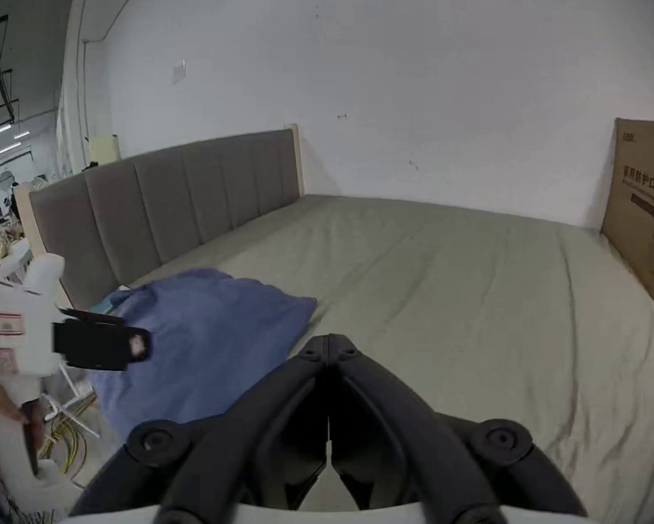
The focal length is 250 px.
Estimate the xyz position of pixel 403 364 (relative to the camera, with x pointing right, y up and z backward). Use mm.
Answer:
(114, -156, -349)

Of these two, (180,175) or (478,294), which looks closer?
(478,294)

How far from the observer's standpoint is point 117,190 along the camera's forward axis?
19.82 inches

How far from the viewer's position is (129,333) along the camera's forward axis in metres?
0.207

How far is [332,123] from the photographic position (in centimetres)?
104.4

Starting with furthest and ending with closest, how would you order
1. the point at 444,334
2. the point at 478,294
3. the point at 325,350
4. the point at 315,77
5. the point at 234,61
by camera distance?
the point at 234,61 > the point at 315,77 > the point at 478,294 > the point at 444,334 > the point at 325,350

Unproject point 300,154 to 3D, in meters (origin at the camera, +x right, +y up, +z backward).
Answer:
(-0.139, 0.549, -1.197)

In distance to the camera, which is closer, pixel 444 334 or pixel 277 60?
pixel 444 334

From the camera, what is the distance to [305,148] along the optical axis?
1.179 meters

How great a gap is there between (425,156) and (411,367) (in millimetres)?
881

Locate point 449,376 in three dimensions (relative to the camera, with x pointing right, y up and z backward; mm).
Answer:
(177, -171, -316)

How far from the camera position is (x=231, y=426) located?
5.5 centimetres

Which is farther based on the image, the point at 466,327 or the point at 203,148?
the point at 203,148

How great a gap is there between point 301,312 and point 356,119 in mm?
909

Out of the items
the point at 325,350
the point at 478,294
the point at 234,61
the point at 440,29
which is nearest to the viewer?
the point at 325,350

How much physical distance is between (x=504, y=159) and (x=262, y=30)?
4.479 feet

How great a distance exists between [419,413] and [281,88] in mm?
1391

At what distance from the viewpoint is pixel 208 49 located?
1.111 m

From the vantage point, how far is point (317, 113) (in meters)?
1.052

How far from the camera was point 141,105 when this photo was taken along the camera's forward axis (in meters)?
1.734

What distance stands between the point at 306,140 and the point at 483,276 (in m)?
1.027

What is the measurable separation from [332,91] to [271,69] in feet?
1.313

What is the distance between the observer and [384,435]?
0.059m
